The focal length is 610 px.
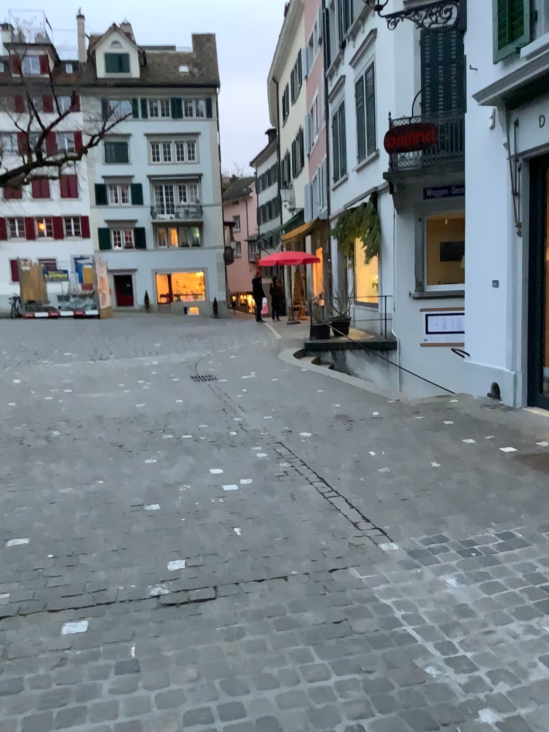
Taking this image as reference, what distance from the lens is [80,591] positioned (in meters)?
2.66

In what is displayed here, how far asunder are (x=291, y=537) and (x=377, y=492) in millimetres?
883

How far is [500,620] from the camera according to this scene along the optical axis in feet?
7.77

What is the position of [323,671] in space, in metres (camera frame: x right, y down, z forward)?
(0.17, 1.08, 2.08)

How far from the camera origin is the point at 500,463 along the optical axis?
4.27m

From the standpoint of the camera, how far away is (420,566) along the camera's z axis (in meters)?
2.86

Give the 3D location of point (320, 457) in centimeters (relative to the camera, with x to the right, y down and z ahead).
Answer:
(36, 77, 468)

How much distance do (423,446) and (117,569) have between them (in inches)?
108

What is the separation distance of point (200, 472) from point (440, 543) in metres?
1.90

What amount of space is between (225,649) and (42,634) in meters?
0.72

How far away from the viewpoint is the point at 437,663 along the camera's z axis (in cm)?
212

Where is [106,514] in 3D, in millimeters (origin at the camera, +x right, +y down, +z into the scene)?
(-992, 928, 3594)

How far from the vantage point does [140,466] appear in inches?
178

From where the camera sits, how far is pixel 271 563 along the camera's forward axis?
2.93 meters

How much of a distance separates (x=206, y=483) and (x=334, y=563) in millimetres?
1446

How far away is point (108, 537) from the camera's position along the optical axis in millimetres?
3254

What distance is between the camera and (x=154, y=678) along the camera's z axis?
2.06 meters
